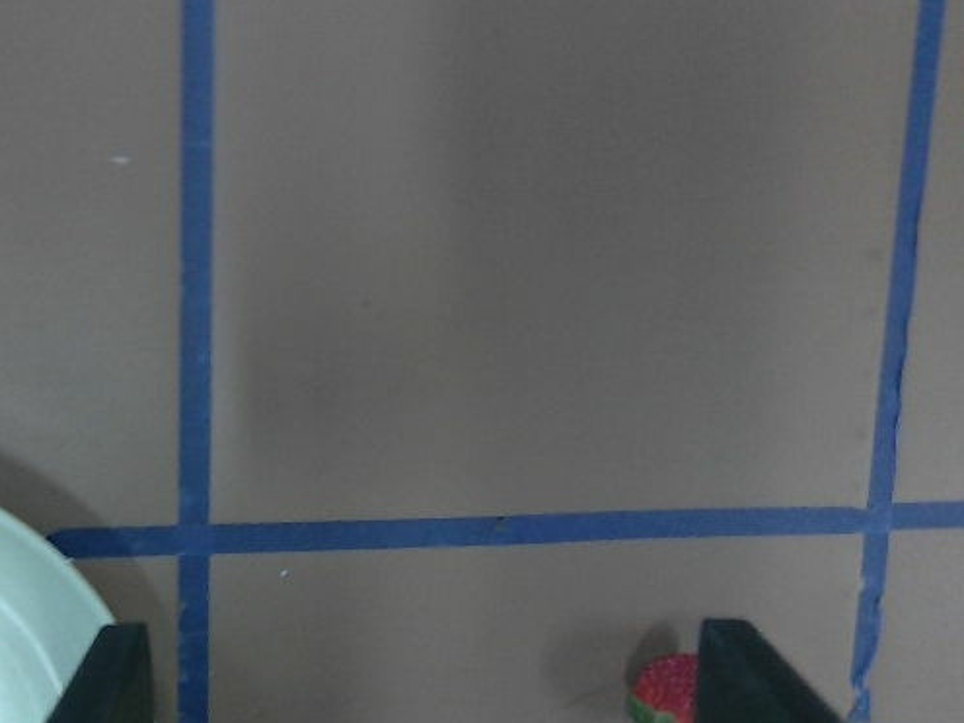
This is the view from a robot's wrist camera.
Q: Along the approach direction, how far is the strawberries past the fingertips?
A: About 4.9 inches
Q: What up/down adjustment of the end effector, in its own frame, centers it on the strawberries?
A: 3.0 inches down
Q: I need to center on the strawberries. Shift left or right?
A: Right
